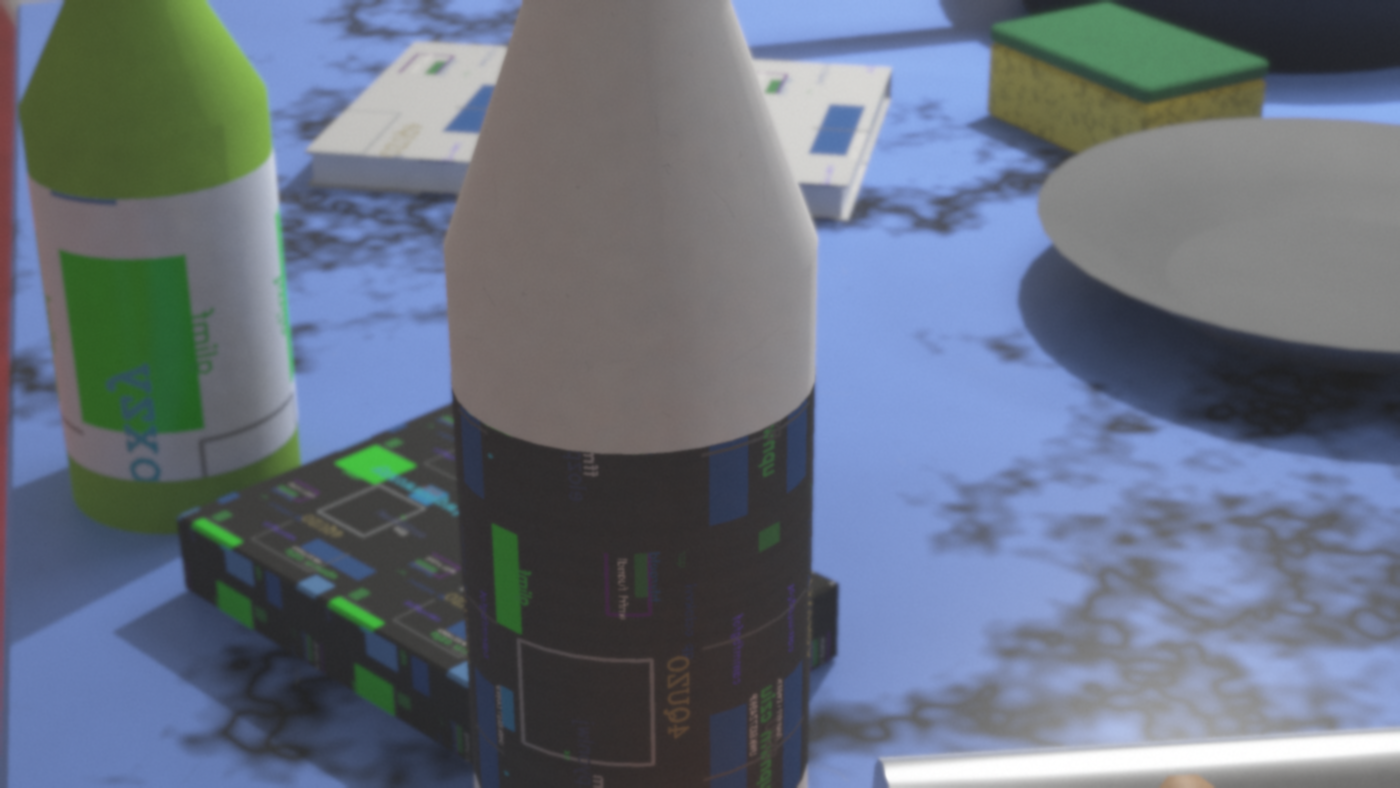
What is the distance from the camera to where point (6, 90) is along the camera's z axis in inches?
133.05

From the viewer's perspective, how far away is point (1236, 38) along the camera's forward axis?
0.869 metres

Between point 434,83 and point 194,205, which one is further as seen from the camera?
point 434,83

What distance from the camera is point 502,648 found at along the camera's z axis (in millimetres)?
375

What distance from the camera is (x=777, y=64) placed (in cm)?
85.4

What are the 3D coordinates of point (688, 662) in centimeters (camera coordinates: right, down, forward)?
(-0.2, 4.3, 36.7)

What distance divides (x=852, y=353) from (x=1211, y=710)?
0.194m

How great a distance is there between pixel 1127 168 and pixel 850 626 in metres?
0.269

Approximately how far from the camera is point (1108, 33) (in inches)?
32.06

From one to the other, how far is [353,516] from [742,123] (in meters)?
0.213

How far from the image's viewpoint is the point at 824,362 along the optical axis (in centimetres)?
64.8

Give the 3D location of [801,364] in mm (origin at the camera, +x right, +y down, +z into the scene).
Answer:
(16, -5, 361)

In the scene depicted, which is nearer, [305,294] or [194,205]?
[194,205]

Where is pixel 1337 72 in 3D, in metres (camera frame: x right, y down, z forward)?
(0.246, -0.124, 0.880)

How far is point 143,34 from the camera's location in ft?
1.699

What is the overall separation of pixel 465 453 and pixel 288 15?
0.629 m

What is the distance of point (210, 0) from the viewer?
0.979 metres

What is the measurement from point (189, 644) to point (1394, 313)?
0.361 meters

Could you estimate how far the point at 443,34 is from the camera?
933mm

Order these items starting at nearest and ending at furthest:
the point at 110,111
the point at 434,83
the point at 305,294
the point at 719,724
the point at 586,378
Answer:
the point at 586,378 < the point at 719,724 < the point at 110,111 < the point at 305,294 < the point at 434,83

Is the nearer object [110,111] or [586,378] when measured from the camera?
[586,378]

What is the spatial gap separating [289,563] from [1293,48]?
0.509m

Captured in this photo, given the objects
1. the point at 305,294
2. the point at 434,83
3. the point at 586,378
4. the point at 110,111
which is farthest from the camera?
the point at 434,83
